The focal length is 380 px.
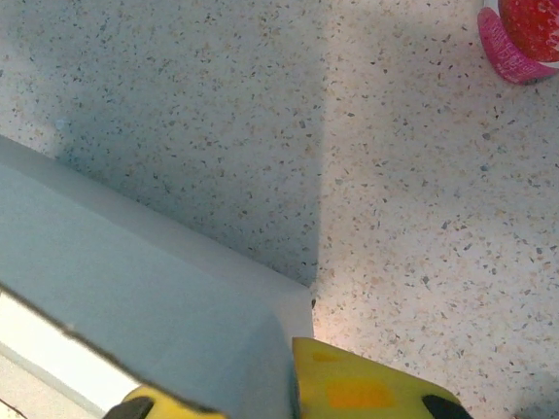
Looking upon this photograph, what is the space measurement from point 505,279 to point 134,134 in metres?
0.23

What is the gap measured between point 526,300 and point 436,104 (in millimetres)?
115

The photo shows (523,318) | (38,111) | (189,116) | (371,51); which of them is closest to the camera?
(523,318)

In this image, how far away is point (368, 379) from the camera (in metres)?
0.07

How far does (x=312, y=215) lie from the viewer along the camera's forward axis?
0.725 ft

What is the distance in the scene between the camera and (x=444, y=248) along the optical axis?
206 mm

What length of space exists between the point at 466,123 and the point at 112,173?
21.6 centimetres

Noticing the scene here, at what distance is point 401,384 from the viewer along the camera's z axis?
0.07 m

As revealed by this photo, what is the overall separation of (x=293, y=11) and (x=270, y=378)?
0.22 metres

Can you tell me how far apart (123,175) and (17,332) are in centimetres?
12.9

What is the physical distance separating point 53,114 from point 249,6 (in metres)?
0.15

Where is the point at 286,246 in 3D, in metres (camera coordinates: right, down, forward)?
(0.004, 0.022, 0.223)

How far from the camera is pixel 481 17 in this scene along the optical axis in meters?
0.20

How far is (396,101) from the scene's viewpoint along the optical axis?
8.48 inches

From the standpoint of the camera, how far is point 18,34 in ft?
0.89

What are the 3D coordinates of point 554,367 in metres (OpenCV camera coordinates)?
(0.141, 0.081, 0.192)

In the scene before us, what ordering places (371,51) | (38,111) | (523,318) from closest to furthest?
(523,318), (371,51), (38,111)

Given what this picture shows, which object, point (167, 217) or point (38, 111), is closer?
point (167, 217)

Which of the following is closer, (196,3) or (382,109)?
(382,109)

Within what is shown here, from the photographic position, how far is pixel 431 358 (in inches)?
8.01

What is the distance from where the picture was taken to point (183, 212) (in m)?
0.24

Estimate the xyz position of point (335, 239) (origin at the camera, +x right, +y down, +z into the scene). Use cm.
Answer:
(3.2, 1.7, 21.8)

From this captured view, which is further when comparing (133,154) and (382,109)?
(133,154)
